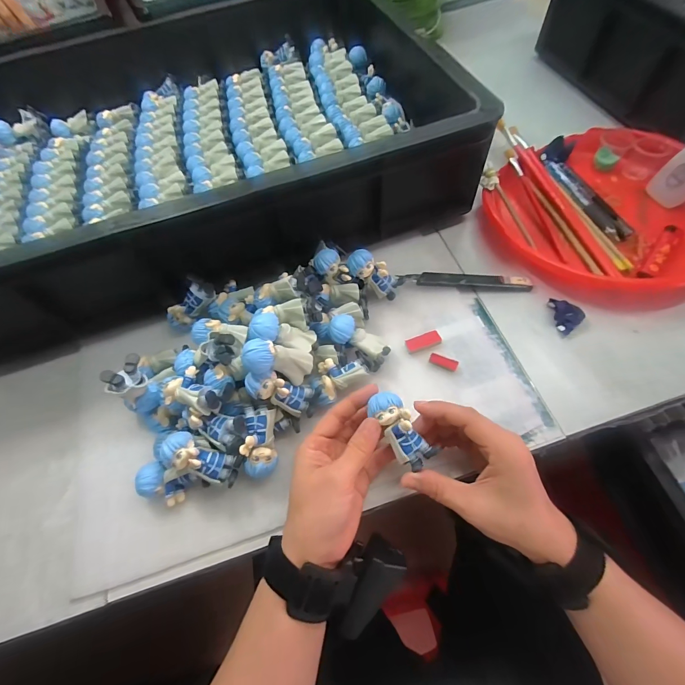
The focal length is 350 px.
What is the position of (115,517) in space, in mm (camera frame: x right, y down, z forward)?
(-193, 149, 301)

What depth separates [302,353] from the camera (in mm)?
296

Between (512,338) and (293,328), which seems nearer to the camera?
(293,328)

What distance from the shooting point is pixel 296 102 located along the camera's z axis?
0.48m

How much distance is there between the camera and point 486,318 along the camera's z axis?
371 mm

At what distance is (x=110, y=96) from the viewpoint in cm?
54.7

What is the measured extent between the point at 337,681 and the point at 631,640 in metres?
0.25

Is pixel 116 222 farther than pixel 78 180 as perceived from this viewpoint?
No

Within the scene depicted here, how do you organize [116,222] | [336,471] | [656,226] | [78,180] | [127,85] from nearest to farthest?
[336,471]
[116,222]
[656,226]
[78,180]
[127,85]

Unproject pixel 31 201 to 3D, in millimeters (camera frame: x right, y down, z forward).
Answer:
(-371, -168, 422)

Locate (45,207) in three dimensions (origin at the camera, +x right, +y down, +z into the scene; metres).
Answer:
(-0.349, -0.159, 0.415)

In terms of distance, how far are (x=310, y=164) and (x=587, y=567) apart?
387 millimetres

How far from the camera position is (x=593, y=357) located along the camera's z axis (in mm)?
342

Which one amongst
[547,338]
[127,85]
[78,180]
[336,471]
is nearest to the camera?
[336,471]

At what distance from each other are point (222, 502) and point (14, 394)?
0.833 ft

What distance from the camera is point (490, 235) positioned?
413 millimetres

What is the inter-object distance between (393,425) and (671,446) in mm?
471

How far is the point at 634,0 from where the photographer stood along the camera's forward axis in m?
0.43

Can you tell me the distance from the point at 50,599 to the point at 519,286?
0.50 m

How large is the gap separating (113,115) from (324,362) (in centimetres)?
49.0

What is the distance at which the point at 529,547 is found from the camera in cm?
24.4

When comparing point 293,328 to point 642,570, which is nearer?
point 293,328

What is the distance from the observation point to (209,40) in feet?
1.78
